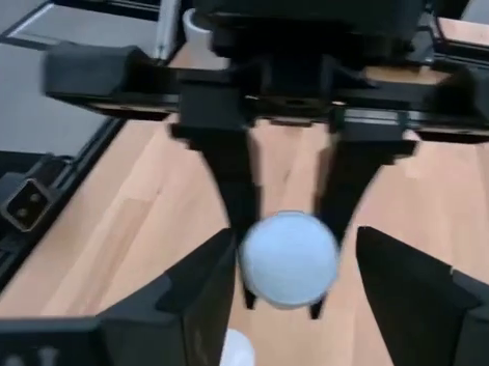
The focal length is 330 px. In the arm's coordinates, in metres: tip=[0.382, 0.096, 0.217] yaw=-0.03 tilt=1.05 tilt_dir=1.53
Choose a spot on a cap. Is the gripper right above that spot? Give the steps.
Cap: at (289, 258)
Going straight down, the gripper lands at: (301, 240)
Gap right in the picture ~ -0.006 m
Gap up in the picture ~ -0.012 m
Picture right, in the arm's axes = (cos(yaw), sin(yaw)) = (cos(-0.03), sin(-0.03)) = (1.000, -0.030)
Picture up, in the arm's axes = (-sin(yaw), cos(yaw)) = (0.030, 1.000)
Move = gap right * picture right + gap up * picture up = -0.006 * (1.000, -0.030) + (-0.012) * (0.030, 1.000) = (-0.006, -0.012) m
Target = tip + move = (0.382, 0.096) + (-0.006, -0.012) = (0.376, 0.084) m
Distance to move = sqrt((-0.006)**2 + (-0.012)**2) = 0.013 m
Lined up (within 0.02 m)? 0.013 < 0.02, so yes
